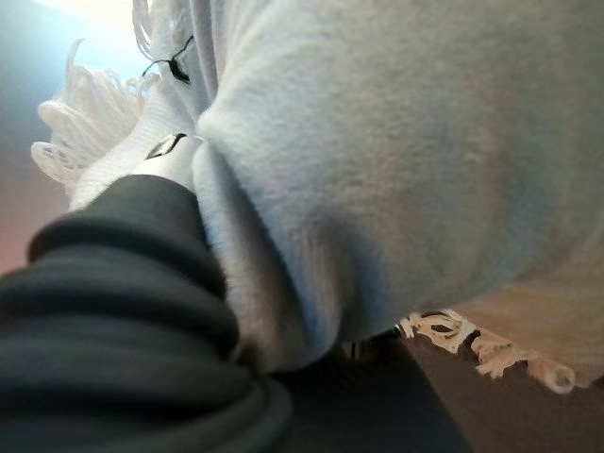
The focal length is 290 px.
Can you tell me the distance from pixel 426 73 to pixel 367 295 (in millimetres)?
50

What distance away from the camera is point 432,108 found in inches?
2.38

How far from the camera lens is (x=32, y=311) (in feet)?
0.14

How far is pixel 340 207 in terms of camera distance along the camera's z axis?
60 millimetres

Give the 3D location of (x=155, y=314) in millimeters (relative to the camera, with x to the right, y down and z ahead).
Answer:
(-20, 17, 47)

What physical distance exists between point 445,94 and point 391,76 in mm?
12

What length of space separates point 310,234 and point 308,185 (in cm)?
1.0

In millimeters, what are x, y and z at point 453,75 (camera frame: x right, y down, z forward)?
(34, -27, 60)

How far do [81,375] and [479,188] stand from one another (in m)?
0.08

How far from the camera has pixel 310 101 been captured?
2.41 inches

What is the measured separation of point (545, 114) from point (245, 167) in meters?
0.06

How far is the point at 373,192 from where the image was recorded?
61 millimetres

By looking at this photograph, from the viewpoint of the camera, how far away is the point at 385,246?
6.5 cm

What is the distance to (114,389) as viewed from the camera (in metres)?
0.04

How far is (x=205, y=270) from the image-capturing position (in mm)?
55

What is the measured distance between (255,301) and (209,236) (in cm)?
1.7

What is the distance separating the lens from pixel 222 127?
65 millimetres

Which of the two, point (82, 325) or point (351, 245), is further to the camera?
point (351, 245)

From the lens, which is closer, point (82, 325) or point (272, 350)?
point (82, 325)

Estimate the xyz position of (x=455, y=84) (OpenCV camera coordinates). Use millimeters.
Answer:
(35, -25, 60)
